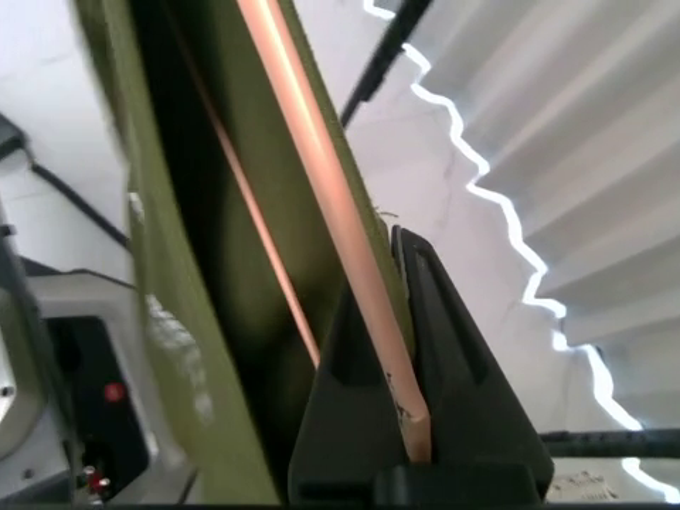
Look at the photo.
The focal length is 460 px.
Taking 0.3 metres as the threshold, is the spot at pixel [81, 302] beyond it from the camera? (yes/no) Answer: Yes.
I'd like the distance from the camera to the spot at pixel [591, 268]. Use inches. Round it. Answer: Approx. 52 inches.
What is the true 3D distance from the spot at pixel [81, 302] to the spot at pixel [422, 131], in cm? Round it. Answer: Approx. 119 centimetres.
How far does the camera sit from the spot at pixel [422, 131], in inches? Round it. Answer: Approx. 62 inches.
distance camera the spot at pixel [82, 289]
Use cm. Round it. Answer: Approx. 80 centimetres.
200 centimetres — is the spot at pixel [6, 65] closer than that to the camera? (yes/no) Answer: Yes.
